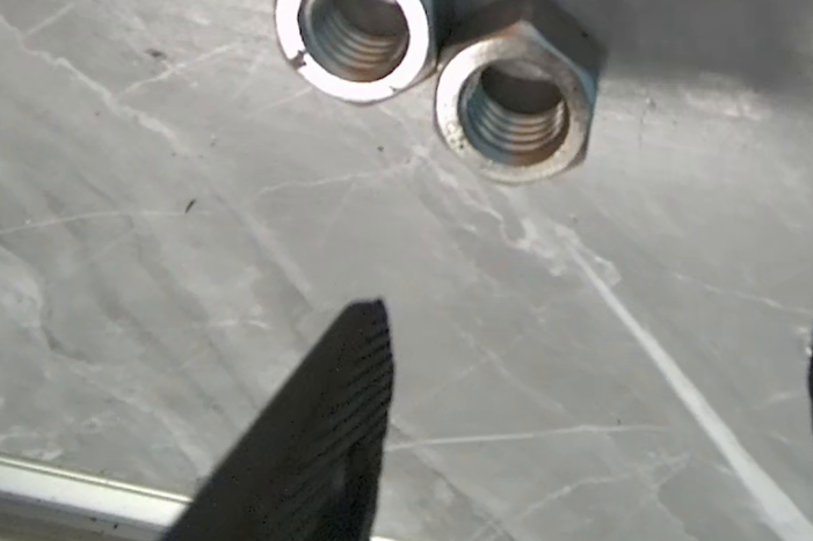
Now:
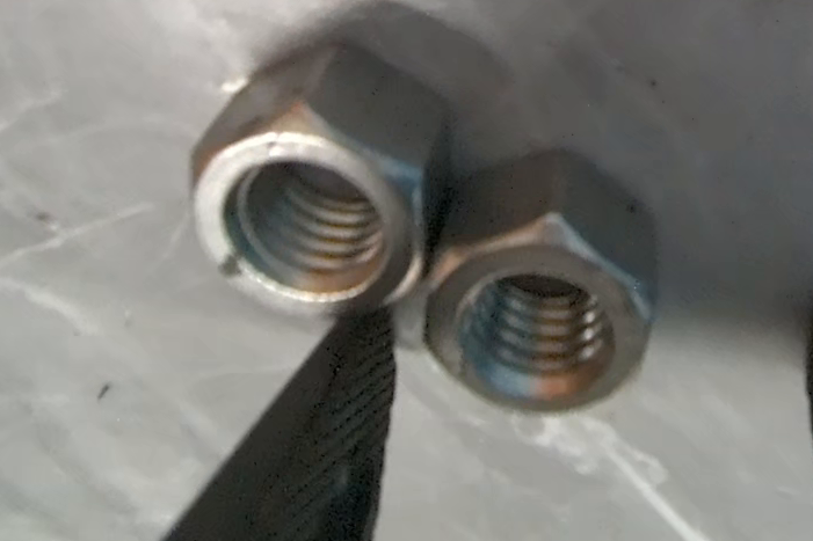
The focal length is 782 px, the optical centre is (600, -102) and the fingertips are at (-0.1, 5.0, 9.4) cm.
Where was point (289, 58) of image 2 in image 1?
out of view
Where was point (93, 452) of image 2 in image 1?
[177, 262]
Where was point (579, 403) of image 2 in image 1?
[545, 176]
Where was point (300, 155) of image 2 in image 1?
out of view
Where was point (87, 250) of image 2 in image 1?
[187, 81]
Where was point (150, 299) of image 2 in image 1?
[231, 122]
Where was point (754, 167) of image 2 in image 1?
[672, 4]
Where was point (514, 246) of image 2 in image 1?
[496, 43]
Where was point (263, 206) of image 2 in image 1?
[324, 13]
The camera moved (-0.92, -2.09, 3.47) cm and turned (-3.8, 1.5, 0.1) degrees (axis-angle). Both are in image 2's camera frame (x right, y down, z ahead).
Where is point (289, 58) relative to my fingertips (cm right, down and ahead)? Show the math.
Match in image 1: out of view, so can't triangulate
Estimated depth ~ 8.7 cm
Right of the camera = (x - centre x) * depth / focal length = (289 - 600) * 8.7 / 782 = -3.5 cm
Down from the camera = (y - centre y) * depth / focal length = (58 - (-102)) * 8.7 / 782 = 1.8 cm
From the fingertips = (right, down, depth) - fingertips = (-3.5, 1.8, 8.7) - (-0.1, 5.0, 9.4) = (-3.4, -3.2, -0.7) cm
Would the fingertips close on that exact spot? no
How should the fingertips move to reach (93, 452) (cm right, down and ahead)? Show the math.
Match in image 1: (177, 262)
Lens distortion: small
With the camera's turn undone = (177, 262) rotated by (3.8, -1.5, -0.1) degrees = (163, 206)
Shift in y = 206 - 452 = -246 px
Pixels from centre = 206 - (-102) = 308 px
Depth = (focal length * move down - pixels from centre * move ahead) / shift = (782 * (-2.09) - 308 * 3.47) / (-246) = (-1634.38 - 1068.76) / (-246) = -2703.14 / (-246) = 11.0 cm
Right of the camera ~ -7.1 cm
Down from the camera ~ 7.3 cm
From the fingertips = (right, down, depth) - fingertips = (-7.1, 7.3, 11.0) - (-0.1, 5.0, 9.4) = (-7.0, 2.3, 1.6) cm
Would the fingertips close on that exact spot? no
